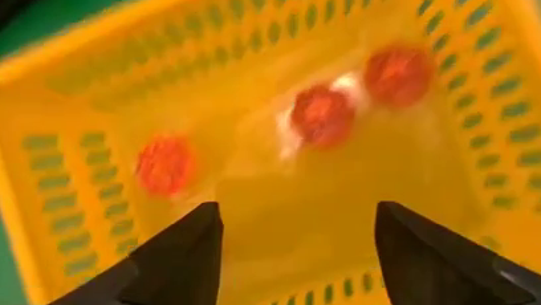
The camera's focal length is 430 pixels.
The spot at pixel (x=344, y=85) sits 16cm from the camera.
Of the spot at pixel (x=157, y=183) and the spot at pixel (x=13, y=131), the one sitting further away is the spot at pixel (x=157, y=183).
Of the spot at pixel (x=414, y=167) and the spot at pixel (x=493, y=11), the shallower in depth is the spot at pixel (x=493, y=11).
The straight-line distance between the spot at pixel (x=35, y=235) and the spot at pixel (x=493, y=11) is 14cm.
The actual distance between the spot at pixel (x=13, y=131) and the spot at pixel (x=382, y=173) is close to 12cm.
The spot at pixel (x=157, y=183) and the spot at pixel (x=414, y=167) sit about 10cm from each other.
